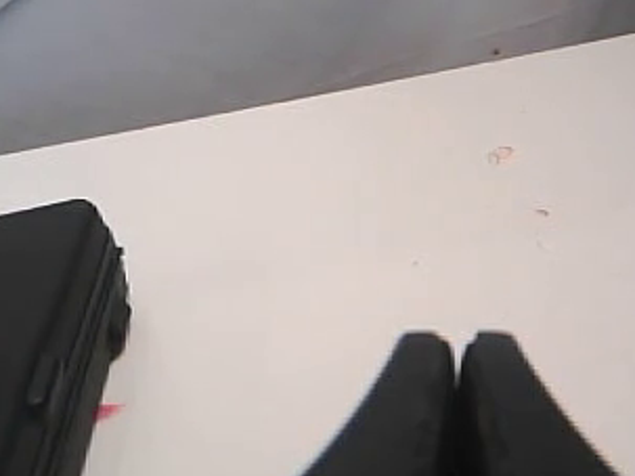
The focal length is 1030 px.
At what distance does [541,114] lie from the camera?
62.4cm

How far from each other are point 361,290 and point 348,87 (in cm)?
54.1

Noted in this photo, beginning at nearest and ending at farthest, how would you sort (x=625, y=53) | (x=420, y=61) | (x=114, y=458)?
(x=114, y=458), (x=625, y=53), (x=420, y=61)

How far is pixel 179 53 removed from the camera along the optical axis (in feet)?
3.317

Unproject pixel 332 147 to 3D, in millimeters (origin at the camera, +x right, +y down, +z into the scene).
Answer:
(9, -56, 646)

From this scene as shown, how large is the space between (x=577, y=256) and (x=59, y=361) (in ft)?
0.785

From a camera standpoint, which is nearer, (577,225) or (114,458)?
(114,458)

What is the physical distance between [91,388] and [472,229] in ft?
0.671

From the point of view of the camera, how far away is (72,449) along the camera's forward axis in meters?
0.406

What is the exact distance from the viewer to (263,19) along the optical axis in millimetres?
989

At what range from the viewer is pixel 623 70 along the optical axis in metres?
0.648

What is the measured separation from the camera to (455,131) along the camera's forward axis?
628 mm

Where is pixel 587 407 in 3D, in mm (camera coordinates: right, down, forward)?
(108, 68, 410)

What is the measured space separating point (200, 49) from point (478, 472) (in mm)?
947

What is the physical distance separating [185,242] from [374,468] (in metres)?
0.512

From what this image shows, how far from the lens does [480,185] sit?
1.864 feet

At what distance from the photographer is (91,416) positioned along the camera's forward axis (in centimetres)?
44.8

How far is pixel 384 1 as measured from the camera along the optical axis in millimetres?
974

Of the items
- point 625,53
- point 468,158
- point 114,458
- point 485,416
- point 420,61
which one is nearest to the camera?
point 485,416

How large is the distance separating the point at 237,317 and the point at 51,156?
0.269 metres

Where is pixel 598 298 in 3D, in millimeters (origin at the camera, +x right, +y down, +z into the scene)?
(128, 28, 465)

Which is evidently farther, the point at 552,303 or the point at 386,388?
the point at 552,303
